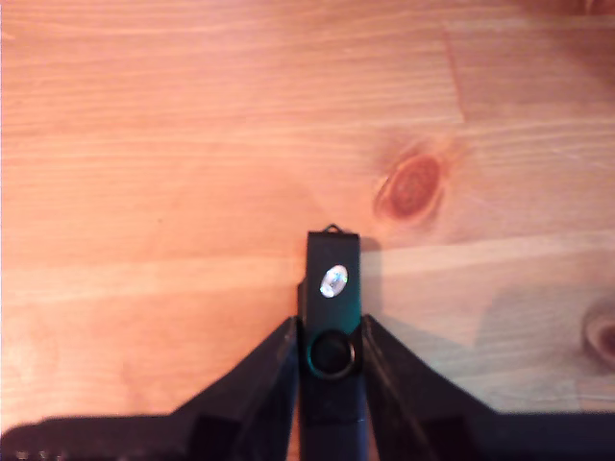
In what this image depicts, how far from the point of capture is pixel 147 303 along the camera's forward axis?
150mm

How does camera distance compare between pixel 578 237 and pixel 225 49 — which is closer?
pixel 578 237

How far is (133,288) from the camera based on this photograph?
152 millimetres

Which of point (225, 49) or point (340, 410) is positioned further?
point (225, 49)

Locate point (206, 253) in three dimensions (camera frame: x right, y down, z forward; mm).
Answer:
(-40, 5, 157)

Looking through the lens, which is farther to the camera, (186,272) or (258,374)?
(186,272)

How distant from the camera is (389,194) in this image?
0.166 m

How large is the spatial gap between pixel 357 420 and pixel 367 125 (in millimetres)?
111

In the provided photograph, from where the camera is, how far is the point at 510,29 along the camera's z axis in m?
0.194

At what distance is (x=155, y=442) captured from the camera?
55mm

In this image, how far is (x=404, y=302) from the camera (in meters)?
0.154

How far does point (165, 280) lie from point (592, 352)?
0.492 ft

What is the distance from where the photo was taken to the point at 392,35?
19.1 centimetres

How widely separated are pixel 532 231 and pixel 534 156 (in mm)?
33

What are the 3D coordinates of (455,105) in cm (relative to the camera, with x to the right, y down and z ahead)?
(5.7, -5.6, 18.0)

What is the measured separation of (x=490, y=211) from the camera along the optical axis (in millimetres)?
166

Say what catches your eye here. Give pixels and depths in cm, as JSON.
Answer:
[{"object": "wooden table", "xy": [193, 144], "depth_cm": 17.0}, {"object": "USB stick", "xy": [332, 307], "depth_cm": 13.1}]

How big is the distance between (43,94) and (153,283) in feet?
0.305
